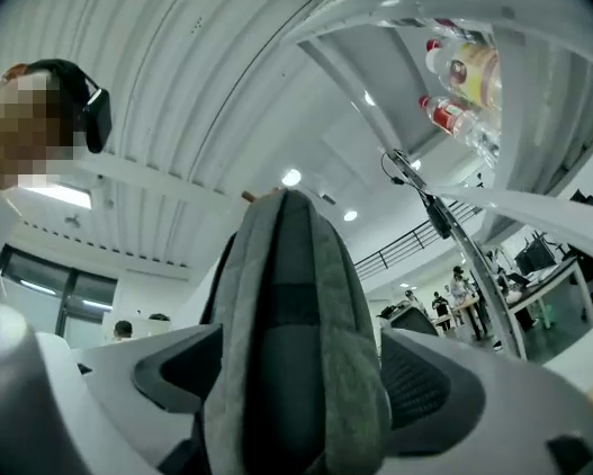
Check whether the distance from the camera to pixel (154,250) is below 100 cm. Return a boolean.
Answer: False
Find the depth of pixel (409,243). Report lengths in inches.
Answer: Roughly 205.3 in
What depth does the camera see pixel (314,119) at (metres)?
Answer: Roughly 1.339 m
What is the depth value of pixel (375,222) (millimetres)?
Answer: Roughly 6576 mm
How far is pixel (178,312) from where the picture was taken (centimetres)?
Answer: Roughly 233.5 cm
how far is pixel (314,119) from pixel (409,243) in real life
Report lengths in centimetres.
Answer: Roughly 550.2 cm
